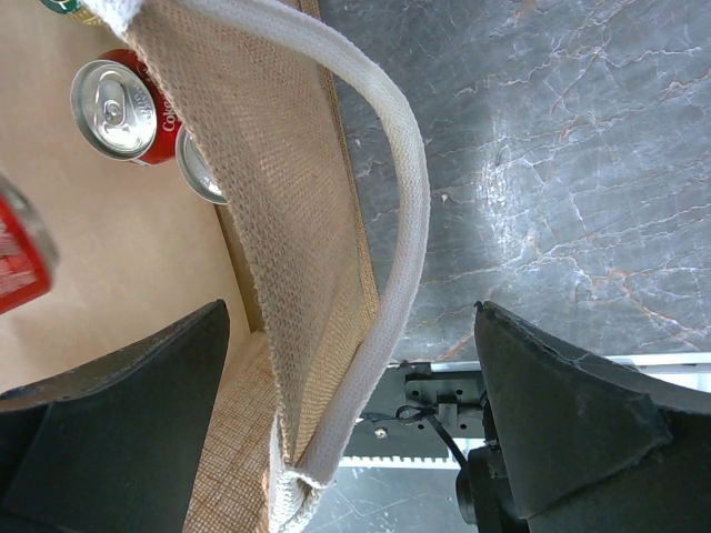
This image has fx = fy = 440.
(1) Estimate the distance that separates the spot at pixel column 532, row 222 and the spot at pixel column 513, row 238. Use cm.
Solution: about 1.8 cm
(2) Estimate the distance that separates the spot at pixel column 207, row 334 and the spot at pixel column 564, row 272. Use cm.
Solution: about 29.8 cm
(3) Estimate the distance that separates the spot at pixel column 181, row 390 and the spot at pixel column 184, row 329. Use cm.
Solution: about 1.6 cm
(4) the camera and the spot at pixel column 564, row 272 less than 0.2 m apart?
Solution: no
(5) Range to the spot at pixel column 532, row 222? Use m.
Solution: about 0.331 m
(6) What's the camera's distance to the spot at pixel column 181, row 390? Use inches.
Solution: about 4.3 in
